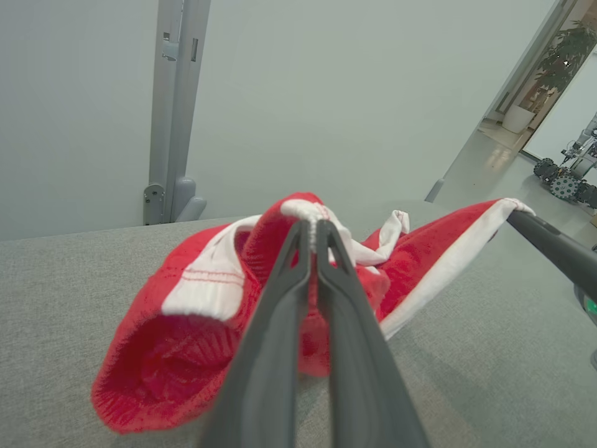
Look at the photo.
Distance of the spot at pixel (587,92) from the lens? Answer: 2550 mm
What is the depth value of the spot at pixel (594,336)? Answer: 407 mm
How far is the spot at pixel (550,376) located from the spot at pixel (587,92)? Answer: 3503 mm
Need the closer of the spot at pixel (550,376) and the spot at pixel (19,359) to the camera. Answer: the spot at pixel (19,359)
